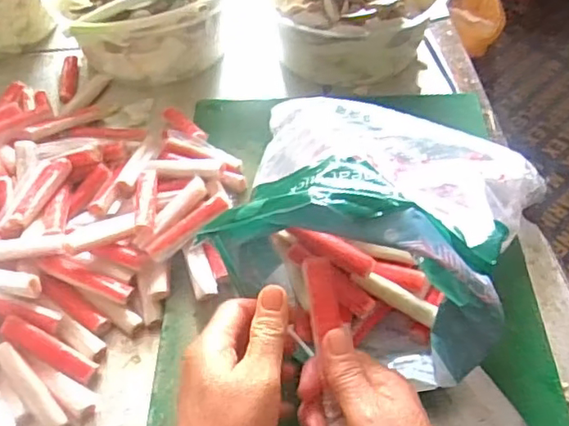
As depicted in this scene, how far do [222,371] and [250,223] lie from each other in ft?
0.38

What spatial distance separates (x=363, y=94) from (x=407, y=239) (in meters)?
0.36

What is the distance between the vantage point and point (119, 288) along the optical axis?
1.712 ft

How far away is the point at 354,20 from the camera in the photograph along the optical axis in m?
0.63

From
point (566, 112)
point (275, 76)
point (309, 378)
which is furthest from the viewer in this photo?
point (566, 112)

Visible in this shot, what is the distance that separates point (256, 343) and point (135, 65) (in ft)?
1.43

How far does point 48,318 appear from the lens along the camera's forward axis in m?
0.50

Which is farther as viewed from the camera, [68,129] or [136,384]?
[68,129]

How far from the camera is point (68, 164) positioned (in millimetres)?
586

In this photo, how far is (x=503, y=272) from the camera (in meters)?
0.49

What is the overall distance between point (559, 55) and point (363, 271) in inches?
42.65

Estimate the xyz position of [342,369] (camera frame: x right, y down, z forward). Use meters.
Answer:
(0.036, 0.096, 0.357)

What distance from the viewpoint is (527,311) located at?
0.49 meters

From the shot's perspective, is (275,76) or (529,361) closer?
(529,361)

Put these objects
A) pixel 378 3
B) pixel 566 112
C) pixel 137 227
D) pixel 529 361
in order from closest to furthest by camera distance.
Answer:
pixel 529 361
pixel 137 227
pixel 378 3
pixel 566 112

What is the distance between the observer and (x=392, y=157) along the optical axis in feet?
1.75

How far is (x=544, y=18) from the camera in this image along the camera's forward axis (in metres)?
1.43

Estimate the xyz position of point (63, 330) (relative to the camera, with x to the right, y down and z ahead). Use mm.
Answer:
(-186, 99, 495)

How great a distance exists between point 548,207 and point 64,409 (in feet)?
2.98

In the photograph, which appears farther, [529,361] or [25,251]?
[25,251]

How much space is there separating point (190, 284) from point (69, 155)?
0.20 m

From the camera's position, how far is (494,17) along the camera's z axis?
49.89 inches

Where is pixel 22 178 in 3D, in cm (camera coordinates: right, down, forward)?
(-26.4, -3.5, 59.3)
